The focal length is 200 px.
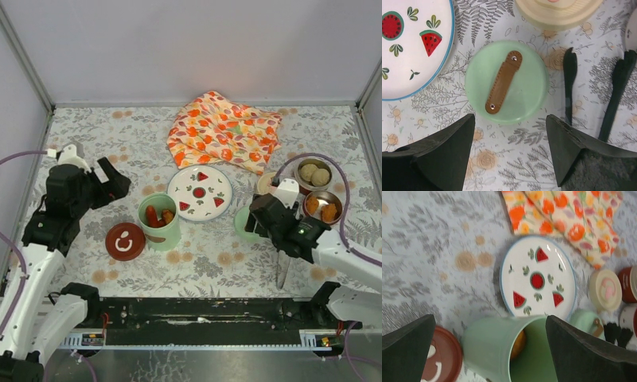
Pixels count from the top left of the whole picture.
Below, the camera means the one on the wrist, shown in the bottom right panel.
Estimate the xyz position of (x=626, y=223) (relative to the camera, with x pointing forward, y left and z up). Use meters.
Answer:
(0.688, -0.383, 0.210)

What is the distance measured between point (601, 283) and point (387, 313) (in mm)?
505

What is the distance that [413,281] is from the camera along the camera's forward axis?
1.013 ft

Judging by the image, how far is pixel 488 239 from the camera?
1.300 ft

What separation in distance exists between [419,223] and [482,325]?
203mm

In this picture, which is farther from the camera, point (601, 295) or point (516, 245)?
point (601, 295)

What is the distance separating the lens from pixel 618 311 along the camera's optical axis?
0.596 metres

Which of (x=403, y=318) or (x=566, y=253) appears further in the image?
(x=566, y=253)

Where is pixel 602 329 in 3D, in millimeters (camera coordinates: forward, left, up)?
(481, -219, -102)

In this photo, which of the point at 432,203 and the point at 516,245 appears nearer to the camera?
the point at 432,203

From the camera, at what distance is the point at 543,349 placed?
0.297m

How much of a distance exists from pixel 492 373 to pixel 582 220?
1.323 feet

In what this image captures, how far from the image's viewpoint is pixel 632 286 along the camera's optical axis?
56.7 centimetres

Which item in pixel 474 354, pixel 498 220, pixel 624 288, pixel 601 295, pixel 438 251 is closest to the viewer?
pixel 474 354

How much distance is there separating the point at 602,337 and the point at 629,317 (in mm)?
132

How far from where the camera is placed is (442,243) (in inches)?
13.55

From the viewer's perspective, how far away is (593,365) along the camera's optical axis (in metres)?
0.083

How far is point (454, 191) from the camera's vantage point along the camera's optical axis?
1.215ft

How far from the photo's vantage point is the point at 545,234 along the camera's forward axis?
18.28 inches

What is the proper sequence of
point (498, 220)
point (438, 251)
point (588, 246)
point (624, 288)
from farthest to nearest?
1. point (624, 288)
2. point (588, 246)
3. point (498, 220)
4. point (438, 251)

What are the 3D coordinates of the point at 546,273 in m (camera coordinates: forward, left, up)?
(0.456, -0.082, 0.029)

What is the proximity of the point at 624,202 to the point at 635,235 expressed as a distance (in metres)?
0.118

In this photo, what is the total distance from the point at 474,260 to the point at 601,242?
33.7 cm
